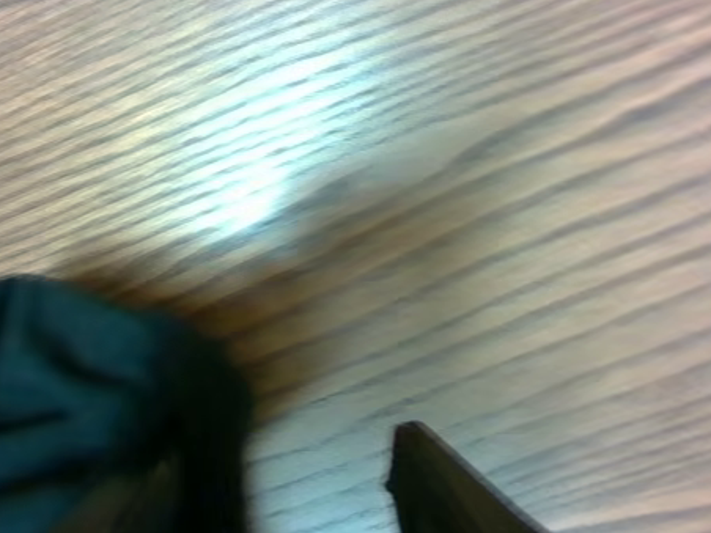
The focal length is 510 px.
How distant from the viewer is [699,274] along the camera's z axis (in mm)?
154

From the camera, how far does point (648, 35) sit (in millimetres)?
144

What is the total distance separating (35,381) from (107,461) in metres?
0.03

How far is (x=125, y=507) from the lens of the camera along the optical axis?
0.192 ft

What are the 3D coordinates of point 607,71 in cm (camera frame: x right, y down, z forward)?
(6.7, -5.3, 14.5)

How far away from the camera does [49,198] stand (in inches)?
5.76

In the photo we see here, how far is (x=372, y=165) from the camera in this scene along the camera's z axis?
147mm

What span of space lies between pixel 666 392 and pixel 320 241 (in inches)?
4.29

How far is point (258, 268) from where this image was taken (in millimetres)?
151

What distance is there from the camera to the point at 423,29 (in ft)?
0.47

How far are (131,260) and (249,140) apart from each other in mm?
52

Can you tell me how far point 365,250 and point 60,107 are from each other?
10.1 centimetres

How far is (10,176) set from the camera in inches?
5.71

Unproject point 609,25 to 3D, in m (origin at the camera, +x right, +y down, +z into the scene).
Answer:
(0.067, -0.064, 0.143)

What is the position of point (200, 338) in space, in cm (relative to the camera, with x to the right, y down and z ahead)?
(-4.8, 2.2, 15.3)

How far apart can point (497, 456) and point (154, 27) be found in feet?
0.53

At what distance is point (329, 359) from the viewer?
0.510 feet

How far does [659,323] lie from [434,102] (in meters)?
0.09
